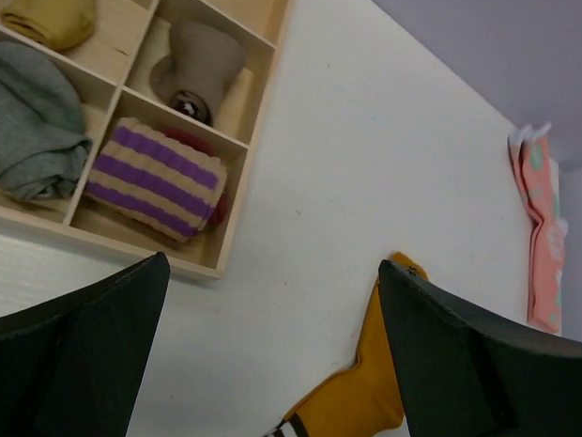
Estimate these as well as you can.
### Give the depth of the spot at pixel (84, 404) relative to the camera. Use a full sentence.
The z-distance from the camera to the spot at pixel (84, 404) is 0.089m.

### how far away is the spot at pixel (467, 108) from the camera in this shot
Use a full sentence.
In this image, the depth of the spot at pixel (467, 108) is roughly 0.610m.

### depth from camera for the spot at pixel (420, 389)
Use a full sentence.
The spot at pixel (420, 389) lies at roughly 0.103m from the camera.

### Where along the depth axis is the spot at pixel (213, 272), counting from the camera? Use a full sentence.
The camera's distance to the spot at pixel (213, 272) comes out to 0.278m.

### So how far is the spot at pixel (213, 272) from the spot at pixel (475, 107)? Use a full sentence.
The distance from the spot at pixel (213, 272) to the spot at pixel (475, 107) is 0.559m.

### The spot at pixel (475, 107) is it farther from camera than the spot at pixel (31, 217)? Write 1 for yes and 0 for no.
1

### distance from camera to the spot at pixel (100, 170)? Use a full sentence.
The spot at pixel (100, 170) lies at roughly 0.240m from the camera.

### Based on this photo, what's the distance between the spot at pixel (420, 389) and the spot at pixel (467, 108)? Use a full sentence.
A straight line from the spot at pixel (420, 389) to the spot at pixel (467, 108) would be 0.613m long.

